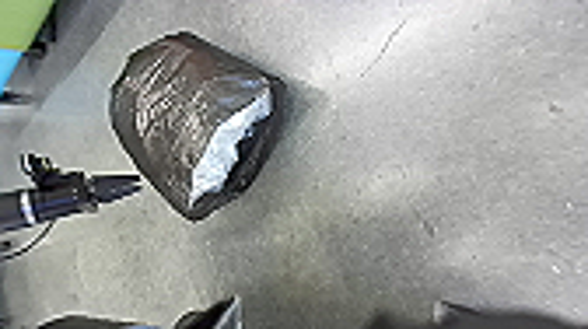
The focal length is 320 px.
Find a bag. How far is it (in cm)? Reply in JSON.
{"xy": [187, 113], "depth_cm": 50.0}
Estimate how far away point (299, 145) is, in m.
0.600
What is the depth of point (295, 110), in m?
0.598
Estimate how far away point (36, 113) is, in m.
1.410
